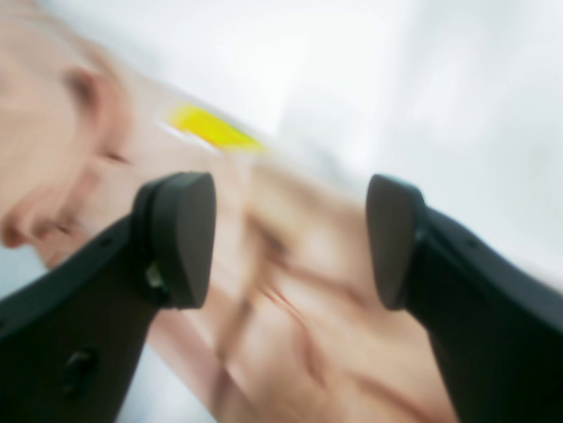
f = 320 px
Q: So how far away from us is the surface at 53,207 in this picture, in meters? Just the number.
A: 0.261
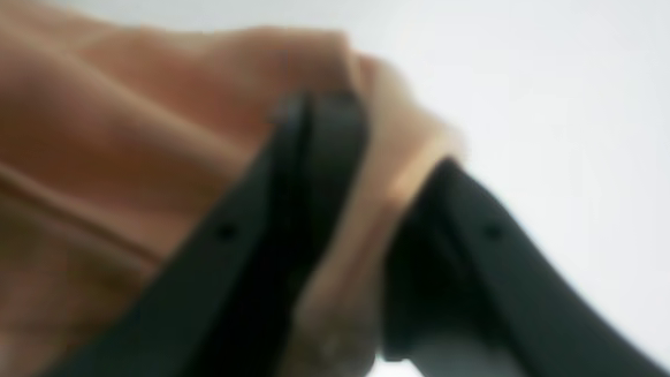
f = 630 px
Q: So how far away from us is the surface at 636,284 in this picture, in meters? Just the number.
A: 0.414
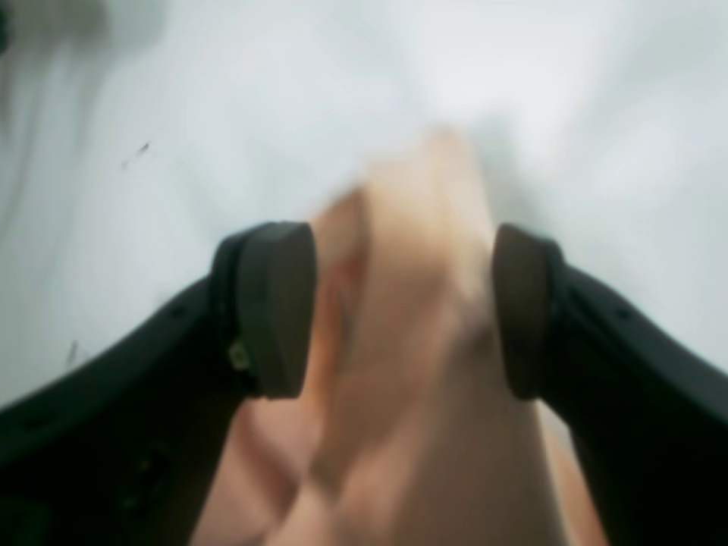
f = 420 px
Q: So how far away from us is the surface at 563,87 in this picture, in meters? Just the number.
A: 0.185
